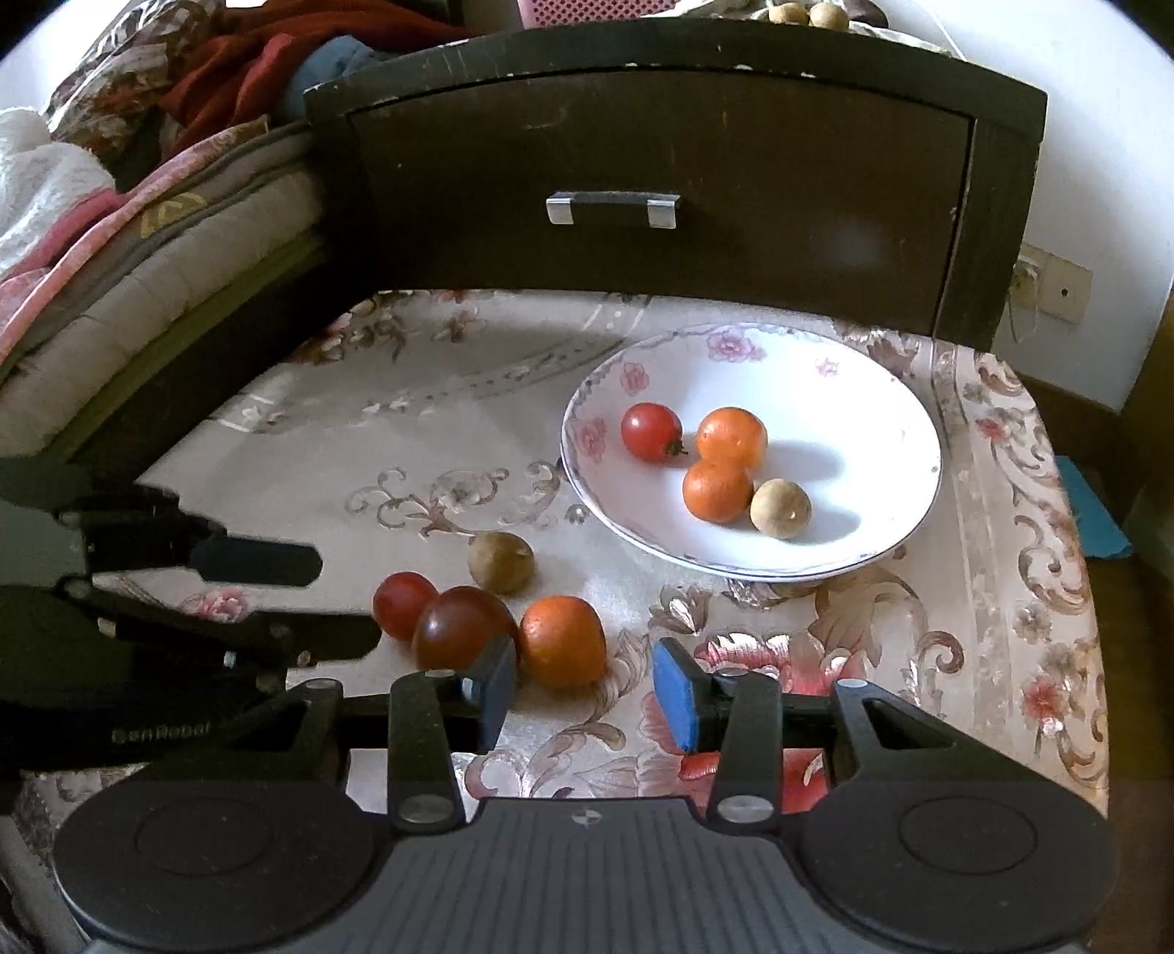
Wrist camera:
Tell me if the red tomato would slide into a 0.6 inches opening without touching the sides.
No
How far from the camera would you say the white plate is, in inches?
The distance from the camera to the white plate comes out to 10.4 inches.
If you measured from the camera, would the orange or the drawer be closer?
Of the orange and the drawer, the shallower in depth is the orange.
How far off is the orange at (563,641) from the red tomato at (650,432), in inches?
The distance of the red tomato from the orange is about 4.6 inches.
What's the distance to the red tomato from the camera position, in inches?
The distance between the lens and the red tomato is 10.2 inches.
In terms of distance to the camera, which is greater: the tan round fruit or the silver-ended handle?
Of the tan round fruit and the silver-ended handle, the one with the larger depth is the silver-ended handle.
